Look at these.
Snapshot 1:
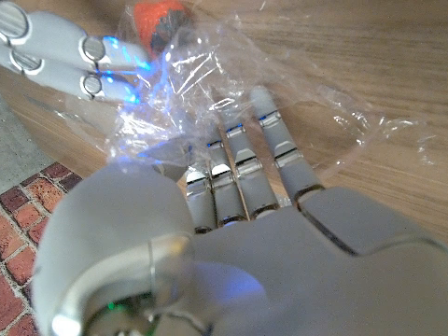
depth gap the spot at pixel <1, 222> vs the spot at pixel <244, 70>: 0.375 m.
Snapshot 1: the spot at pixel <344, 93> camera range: 0.151 m.
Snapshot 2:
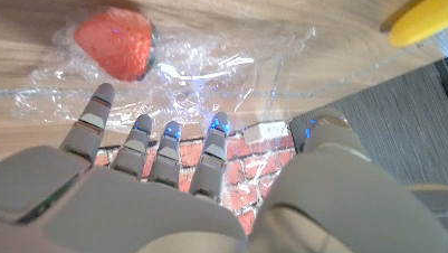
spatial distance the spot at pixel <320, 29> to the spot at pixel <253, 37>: 0.082 m.
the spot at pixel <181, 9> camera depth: 0.177 m.
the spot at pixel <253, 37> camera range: 0.253 m.
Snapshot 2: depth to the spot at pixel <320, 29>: 0.286 m.
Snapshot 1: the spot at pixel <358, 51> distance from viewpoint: 0.134 m.
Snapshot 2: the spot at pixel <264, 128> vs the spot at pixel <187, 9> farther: The spot at pixel <264, 128>.
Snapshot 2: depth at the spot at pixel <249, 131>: 0.803 m.
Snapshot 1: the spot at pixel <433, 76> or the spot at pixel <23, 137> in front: The spot at pixel <433, 76>.
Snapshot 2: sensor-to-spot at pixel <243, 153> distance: 0.800 m.
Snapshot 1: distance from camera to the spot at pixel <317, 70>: 0.150 m.
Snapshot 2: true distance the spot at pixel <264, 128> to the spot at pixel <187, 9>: 0.628 m.
